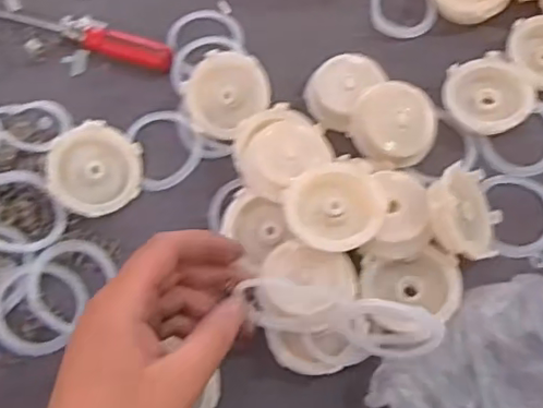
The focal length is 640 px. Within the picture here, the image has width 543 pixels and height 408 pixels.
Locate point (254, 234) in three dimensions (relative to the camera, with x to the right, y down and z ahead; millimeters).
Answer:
(-10, 17, 380)

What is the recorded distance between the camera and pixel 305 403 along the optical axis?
14.20 inches

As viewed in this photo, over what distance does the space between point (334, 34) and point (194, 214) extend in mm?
161

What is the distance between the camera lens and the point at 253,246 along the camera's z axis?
379 mm

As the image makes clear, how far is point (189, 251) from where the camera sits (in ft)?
0.980

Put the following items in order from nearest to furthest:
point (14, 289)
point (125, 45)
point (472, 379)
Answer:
point (472, 379) < point (14, 289) < point (125, 45)

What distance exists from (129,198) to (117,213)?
0.040ft

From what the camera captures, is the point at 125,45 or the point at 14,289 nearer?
the point at 14,289

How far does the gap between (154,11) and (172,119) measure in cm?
9.6

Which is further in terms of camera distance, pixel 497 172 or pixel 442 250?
pixel 497 172

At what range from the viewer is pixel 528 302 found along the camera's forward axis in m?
0.363

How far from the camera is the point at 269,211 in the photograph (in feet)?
1.258

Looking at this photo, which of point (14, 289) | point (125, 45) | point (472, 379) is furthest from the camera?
point (125, 45)

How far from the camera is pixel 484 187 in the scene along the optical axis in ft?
1.288

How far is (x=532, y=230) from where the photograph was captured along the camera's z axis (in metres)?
0.384

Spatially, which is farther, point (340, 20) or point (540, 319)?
point (340, 20)

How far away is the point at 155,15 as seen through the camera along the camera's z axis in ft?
1.522

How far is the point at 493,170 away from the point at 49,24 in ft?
1.057

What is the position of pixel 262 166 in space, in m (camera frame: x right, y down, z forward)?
(-0.005, -0.022, 0.378)

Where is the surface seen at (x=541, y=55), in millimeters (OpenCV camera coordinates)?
(181, -100, 424)

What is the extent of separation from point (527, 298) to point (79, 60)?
0.330 meters

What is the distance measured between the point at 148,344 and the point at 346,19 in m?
0.278

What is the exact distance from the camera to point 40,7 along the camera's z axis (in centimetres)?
46.8
